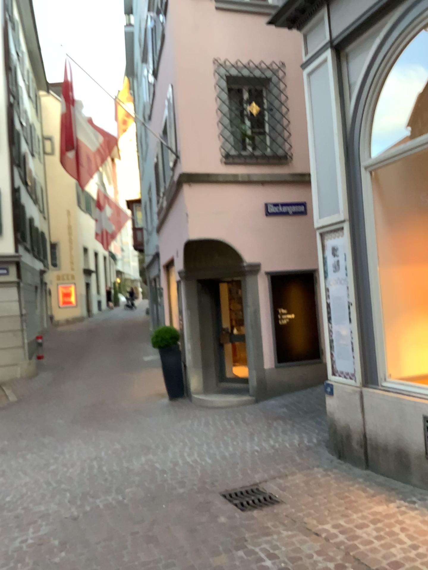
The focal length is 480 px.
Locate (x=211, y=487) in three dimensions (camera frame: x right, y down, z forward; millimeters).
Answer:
(-11, 1918, 4387)

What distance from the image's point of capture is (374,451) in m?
4.36

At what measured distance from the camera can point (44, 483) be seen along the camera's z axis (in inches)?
195

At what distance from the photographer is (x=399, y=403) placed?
4.08 m

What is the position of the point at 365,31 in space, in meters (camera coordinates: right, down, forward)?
(1.39, -2.27, 4.37)

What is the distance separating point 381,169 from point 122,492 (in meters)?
3.93

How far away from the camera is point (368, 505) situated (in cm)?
371

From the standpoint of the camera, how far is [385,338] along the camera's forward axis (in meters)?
4.51

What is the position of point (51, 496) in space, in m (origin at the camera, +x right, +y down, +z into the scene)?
(-1.55, 2.09, 4.57)

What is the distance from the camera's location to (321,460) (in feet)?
15.9

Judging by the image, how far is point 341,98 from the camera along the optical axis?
4.88 meters

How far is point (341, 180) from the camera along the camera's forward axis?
481 cm

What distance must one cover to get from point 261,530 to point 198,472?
4.79ft

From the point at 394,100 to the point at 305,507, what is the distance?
3.68 meters

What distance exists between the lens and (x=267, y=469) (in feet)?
15.6

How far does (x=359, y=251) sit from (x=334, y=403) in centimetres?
152

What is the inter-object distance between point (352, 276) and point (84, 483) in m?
3.37
